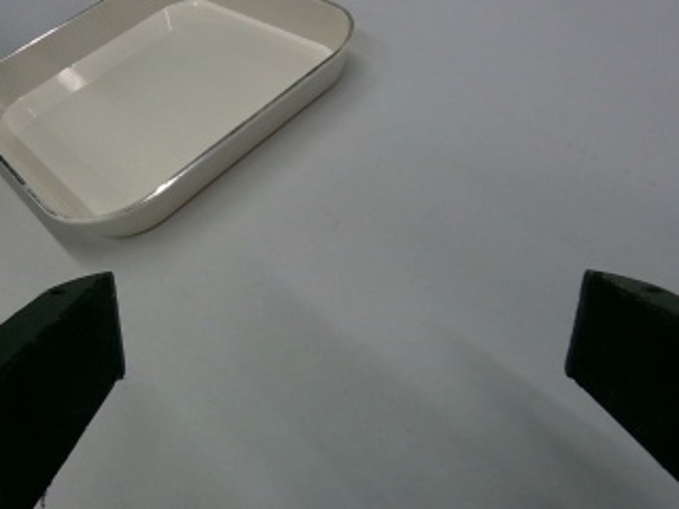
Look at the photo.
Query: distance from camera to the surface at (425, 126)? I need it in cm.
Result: 18.2 cm.
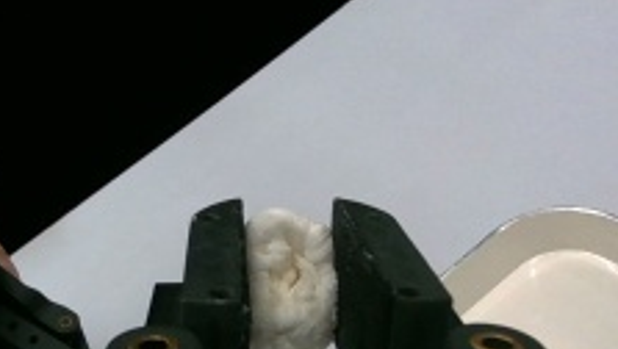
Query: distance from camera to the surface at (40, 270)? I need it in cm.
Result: 44.9 cm.
